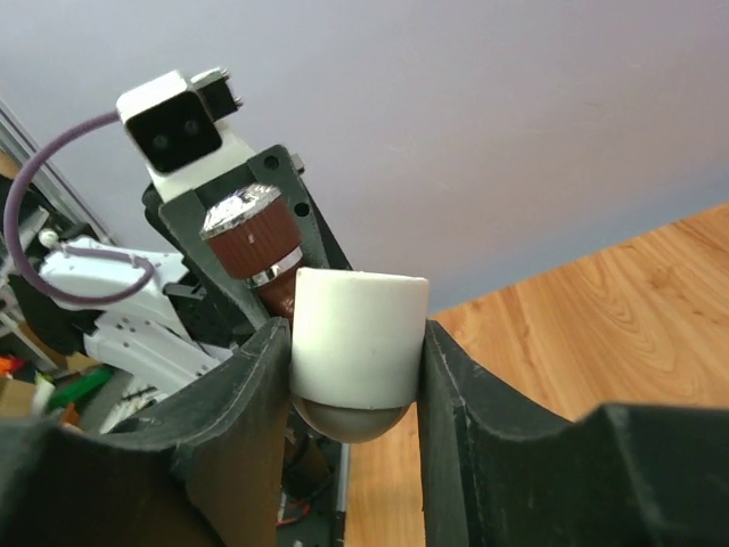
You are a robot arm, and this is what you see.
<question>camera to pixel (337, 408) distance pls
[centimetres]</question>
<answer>The depth is 11.3 cm.</answer>
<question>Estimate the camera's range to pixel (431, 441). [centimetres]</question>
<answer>10.1 cm, roughly.</answer>
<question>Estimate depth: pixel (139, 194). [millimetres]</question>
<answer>I'd estimate 747 mm.</answer>
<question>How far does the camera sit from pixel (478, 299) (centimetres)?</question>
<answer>75.3 cm.</answer>
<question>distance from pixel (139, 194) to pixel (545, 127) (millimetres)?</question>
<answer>Looks like 607 mm.</answer>
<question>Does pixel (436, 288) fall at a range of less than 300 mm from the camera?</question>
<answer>no</answer>
